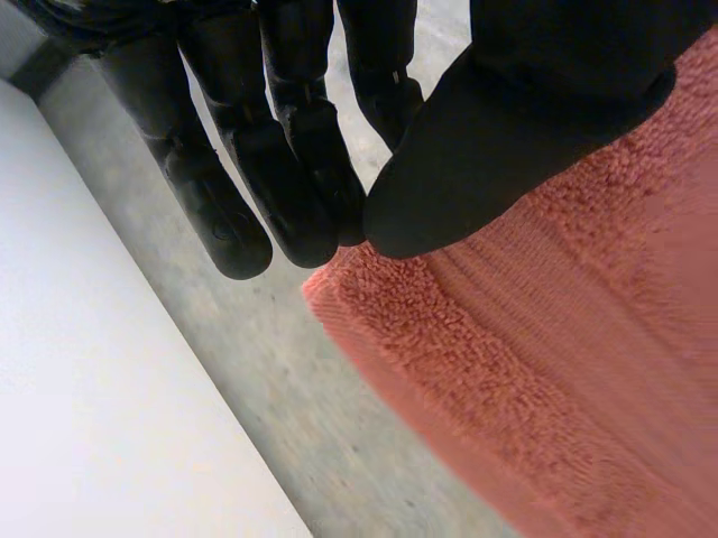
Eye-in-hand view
Tell me the distance from the viewpoint to the spot at pixel (x=353, y=489). Tell me briefly.
22.1 in, roughly.
Distance from camera to the spot at pixel (x=165, y=295): does it exceed 43 in?
No
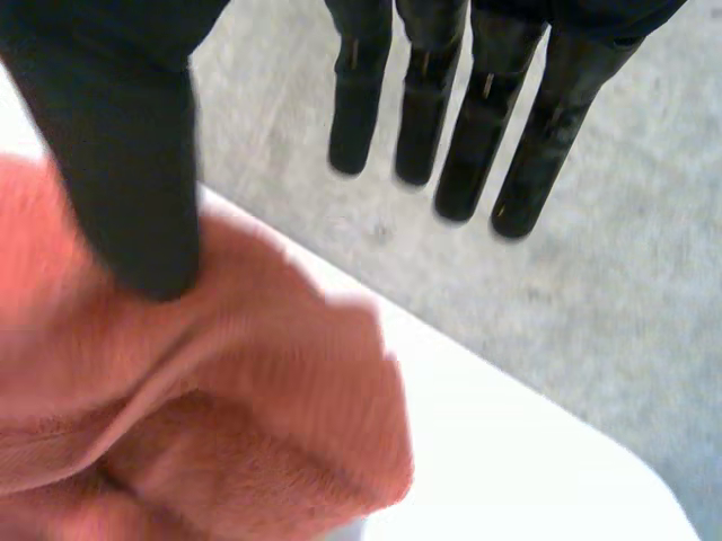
Tell me the distance from the viewpoint to the spot at pixel (x=290, y=114). Tell me briefly.
23.1 in, roughly.
Distance from camera to the spot at pixel (x=301, y=158): does it exceed 50 in?
No
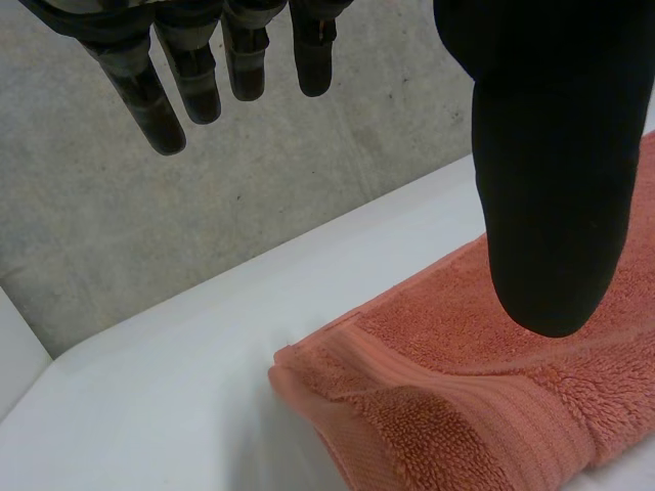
Tell me the distance from the viewpoint to the spot at pixel (x=112, y=341). Tell me briefly.
21.9 in, roughly.
Distance from camera to the spot at pixel (x=250, y=406): does it exceed 6 in?
Yes
